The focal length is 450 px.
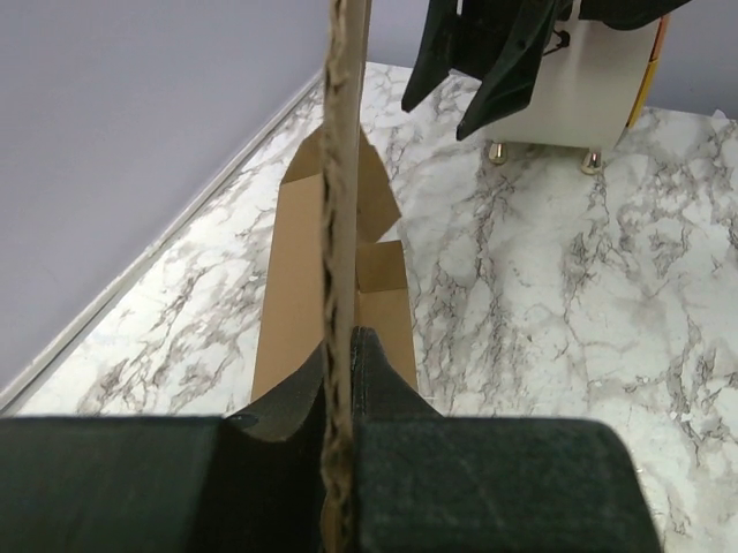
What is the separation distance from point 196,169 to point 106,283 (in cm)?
20.7

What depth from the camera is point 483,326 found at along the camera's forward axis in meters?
0.494

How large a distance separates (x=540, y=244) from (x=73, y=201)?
0.557 metres

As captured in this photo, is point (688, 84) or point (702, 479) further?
point (688, 84)

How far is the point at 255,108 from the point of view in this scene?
741mm

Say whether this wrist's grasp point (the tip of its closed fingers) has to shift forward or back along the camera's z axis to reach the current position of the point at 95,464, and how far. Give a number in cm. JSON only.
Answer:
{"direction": "back", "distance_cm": 11.8}

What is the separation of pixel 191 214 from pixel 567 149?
55.2 cm

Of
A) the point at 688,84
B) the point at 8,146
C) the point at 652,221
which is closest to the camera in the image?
the point at 8,146

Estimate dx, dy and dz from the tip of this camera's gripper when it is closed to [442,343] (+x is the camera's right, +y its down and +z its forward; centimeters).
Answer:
(8.1, 4.8, 33.8)

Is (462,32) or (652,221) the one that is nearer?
(462,32)

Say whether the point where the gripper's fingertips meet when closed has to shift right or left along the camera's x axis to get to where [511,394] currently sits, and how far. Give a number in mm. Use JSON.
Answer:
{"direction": "right", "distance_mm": 144}

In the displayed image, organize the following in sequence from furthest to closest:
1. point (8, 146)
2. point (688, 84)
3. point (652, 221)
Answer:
point (688, 84), point (652, 221), point (8, 146)

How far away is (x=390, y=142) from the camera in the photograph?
27.58 inches

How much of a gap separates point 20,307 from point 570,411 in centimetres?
59.8

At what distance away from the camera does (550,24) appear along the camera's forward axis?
1.122 feet

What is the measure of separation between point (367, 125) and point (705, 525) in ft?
2.128

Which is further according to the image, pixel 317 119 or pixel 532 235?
pixel 317 119

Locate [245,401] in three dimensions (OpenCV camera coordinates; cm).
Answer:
(-13.4, 12.4, 47.1)

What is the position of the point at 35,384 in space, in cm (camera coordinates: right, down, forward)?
(-38.8, 11.7, 51.3)

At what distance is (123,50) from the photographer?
20.43 inches

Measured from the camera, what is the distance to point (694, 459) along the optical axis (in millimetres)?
395

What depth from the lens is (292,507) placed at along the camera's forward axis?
0.056 meters

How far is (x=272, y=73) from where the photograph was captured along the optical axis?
750 millimetres

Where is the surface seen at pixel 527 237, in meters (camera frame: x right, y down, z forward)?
(0.192, -0.056, 0.561)

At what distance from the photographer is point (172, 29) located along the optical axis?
566 millimetres

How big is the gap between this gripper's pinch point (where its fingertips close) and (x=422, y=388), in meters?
0.328

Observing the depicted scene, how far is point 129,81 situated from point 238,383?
0.383 meters
